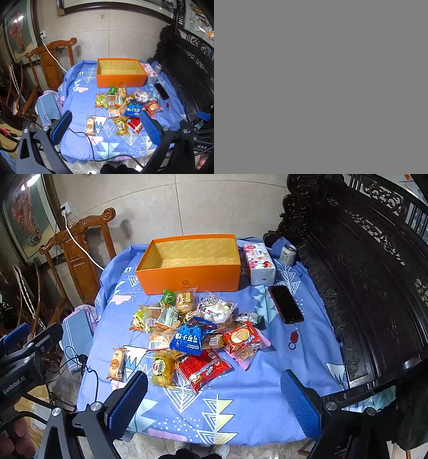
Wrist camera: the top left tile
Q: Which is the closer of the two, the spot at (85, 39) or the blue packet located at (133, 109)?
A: The blue packet located at (133, 109) is nearer the lens.
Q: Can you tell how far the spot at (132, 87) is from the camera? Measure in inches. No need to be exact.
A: It's 23 inches away.
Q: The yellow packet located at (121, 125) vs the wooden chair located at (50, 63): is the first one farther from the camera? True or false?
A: False.
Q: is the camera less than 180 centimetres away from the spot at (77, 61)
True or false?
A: True.
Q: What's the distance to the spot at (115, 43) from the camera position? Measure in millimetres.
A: 670 millimetres, roughly.
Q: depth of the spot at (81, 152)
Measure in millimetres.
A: Maybe 292 millimetres.
